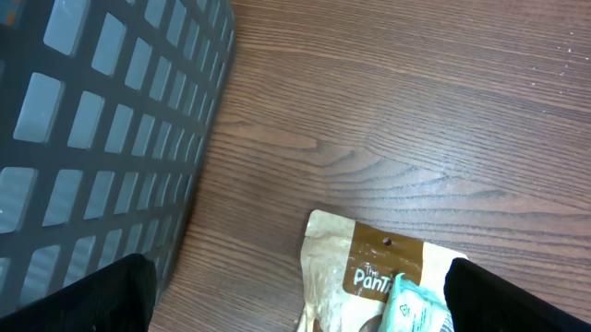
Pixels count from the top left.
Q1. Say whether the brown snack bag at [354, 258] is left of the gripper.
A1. No.

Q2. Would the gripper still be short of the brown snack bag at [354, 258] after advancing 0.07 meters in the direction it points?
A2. Yes.

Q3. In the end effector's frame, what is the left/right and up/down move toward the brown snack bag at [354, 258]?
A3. Right by 0.052 meters, down by 0.121 meters.

